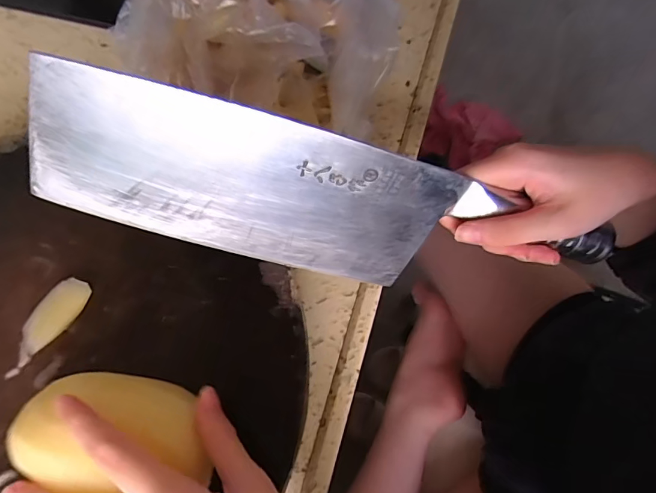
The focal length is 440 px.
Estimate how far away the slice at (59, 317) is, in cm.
26.0
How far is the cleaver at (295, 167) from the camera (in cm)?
25.9
